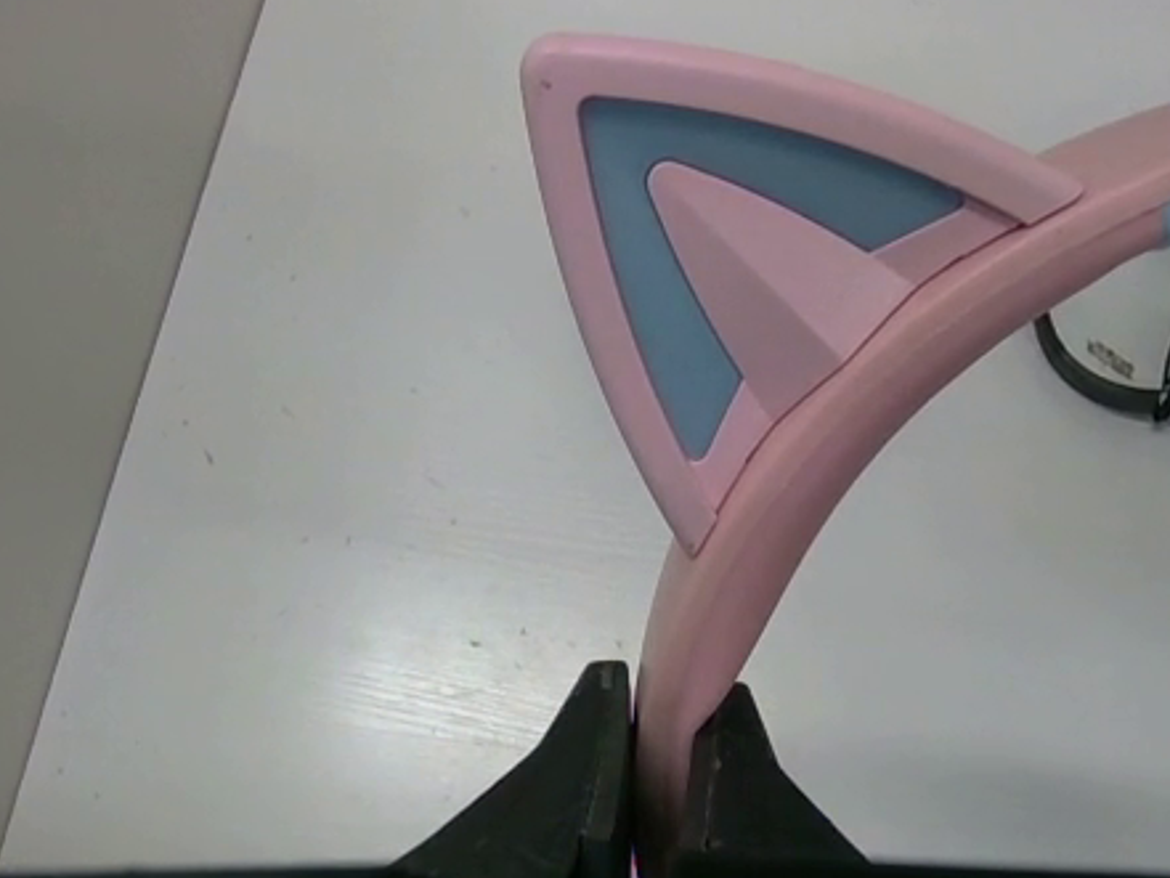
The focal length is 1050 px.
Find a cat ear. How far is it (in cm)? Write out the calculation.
Pixel: (749, 210)
Edges: (577, 38), (861, 343)
Span in the image = sqrt((861 - 577)**2 + (343 - 38)**2) = 417 px
Real span ~ 4.0 cm
Depth = focal length * real span / span in the image = 1050 * 4.0 / 417 = 10.1 cm
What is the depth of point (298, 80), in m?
0.630
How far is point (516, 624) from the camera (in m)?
0.556
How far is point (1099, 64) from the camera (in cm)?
65.5
